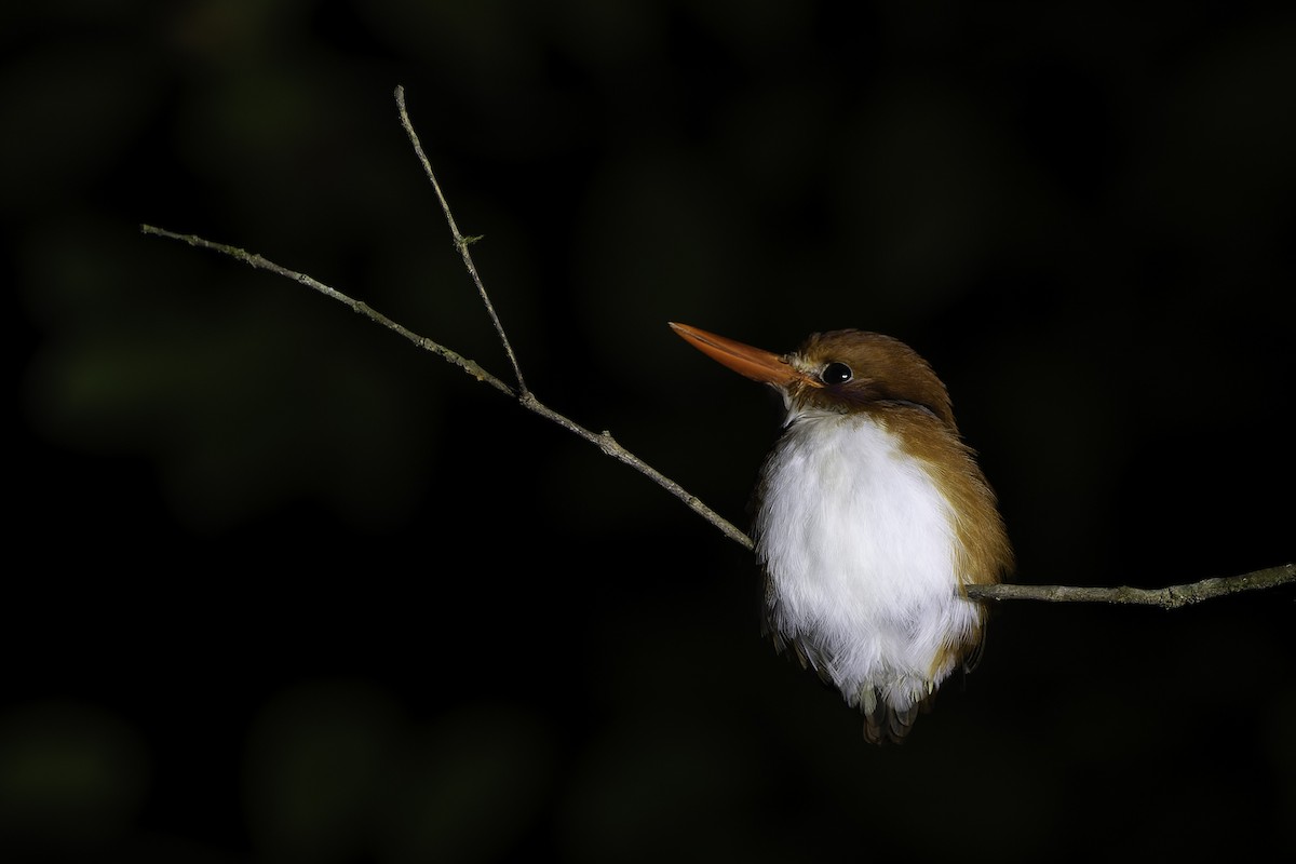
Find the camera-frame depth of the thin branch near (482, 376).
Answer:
I'd say 38.5 cm.
